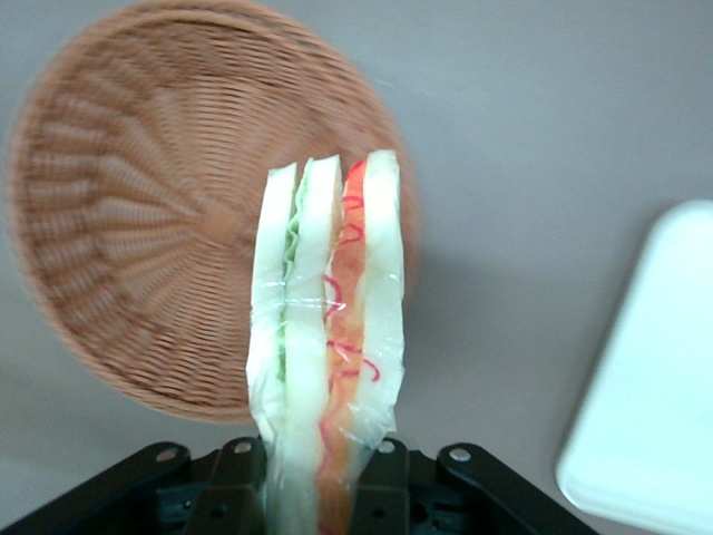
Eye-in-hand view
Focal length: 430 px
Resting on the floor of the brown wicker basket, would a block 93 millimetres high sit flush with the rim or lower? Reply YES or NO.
NO
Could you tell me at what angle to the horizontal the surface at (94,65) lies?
approximately 58 deg
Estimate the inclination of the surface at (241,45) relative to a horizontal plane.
approximately 62 deg
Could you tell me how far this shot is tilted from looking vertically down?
approximately 13 deg
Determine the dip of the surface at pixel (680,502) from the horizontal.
approximately 1 deg
